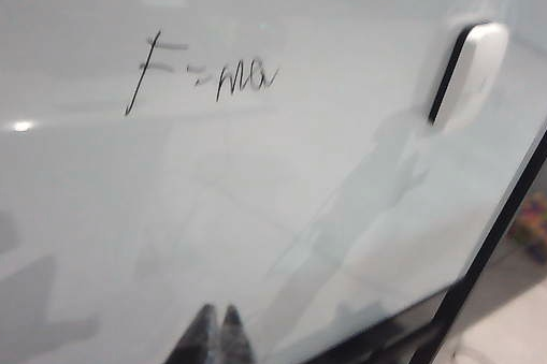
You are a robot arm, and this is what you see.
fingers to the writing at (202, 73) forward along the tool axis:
24.7 centimeters
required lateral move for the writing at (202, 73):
left
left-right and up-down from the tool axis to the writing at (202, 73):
left: 3.8 centimeters and down: 5.0 centimeters
